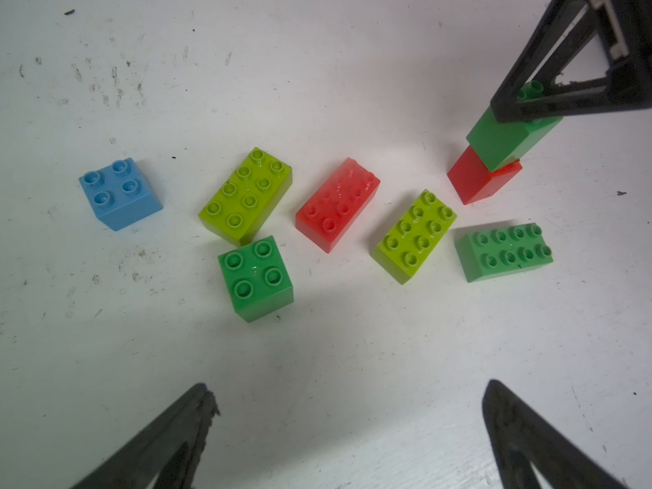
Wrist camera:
For the blue square at (120, 196) to line up with the gripper, a person would need to move it in this view to the right.
The horizontal direction the green square at (256, 277) must move in the image to reach the blue square at (120, 196) is left.
Vertical direction in the photo, the blue square at (120, 196) to the green square at (256, 277): down.
